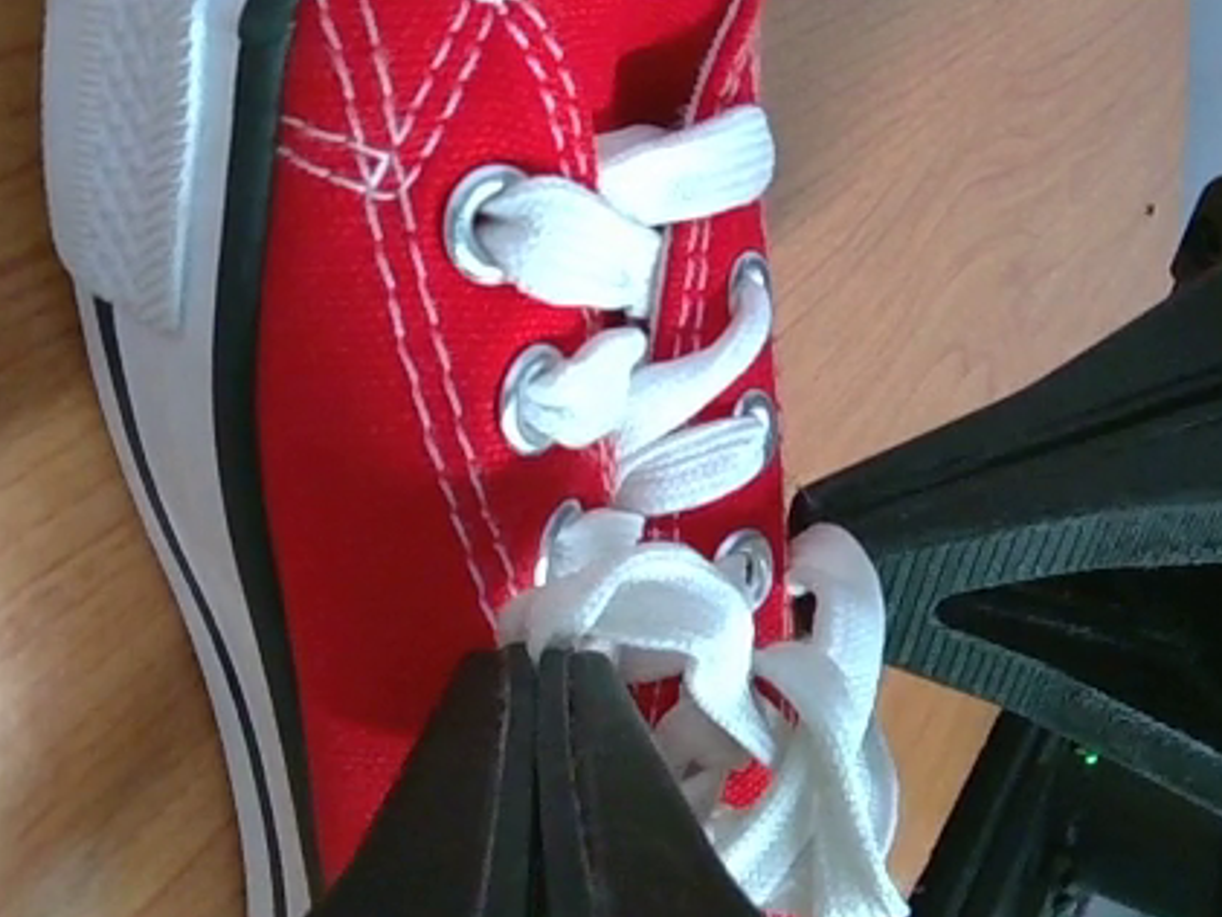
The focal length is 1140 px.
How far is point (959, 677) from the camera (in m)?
0.140
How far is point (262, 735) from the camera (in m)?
0.113
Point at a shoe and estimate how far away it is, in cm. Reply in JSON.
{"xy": [407, 146], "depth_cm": 8.9}
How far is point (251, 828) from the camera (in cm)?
13.1
